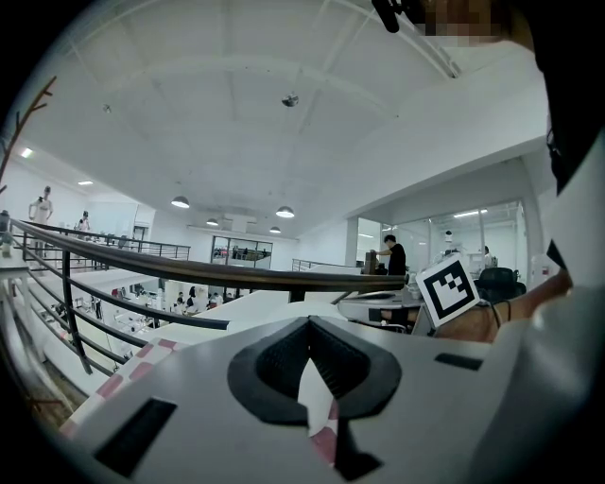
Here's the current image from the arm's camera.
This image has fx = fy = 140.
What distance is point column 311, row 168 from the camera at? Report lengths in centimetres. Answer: It's roughly 380.9 centimetres from the lens.
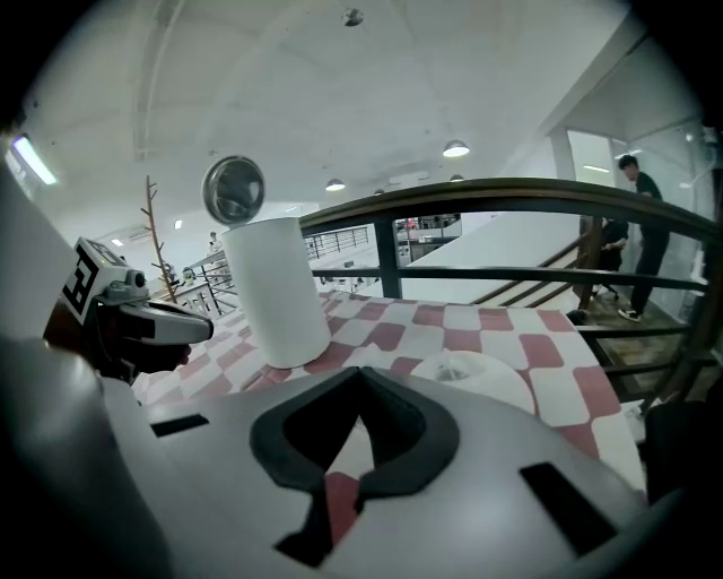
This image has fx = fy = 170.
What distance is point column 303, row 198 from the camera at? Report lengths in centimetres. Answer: It's roughly 482.7 centimetres from the lens.
